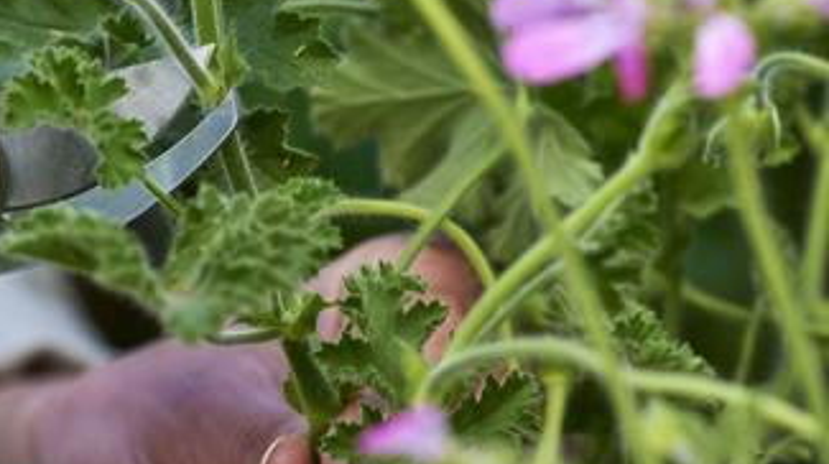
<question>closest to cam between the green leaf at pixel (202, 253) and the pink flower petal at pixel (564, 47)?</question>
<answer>The pink flower petal</answer>
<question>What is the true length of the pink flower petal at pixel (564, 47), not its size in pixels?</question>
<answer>1.8 centimeters</answer>
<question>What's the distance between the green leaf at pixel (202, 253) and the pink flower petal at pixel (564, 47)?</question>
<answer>11.3 centimeters</answer>
